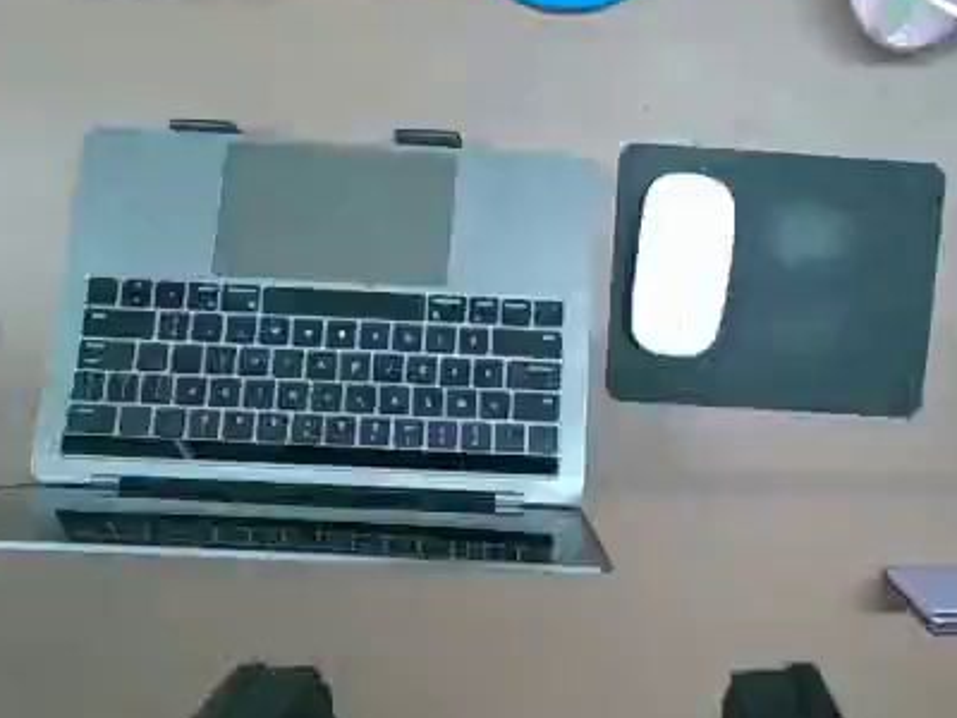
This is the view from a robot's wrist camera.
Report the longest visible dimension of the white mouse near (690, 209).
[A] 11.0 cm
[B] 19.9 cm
[A] 11.0 cm
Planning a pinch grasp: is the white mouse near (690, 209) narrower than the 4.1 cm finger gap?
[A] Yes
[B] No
[B] No
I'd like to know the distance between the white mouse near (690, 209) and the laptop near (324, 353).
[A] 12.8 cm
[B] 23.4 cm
[B] 23.4 cm
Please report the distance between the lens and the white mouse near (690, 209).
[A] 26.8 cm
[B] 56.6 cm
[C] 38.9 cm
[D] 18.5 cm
[B] 56.6 cm
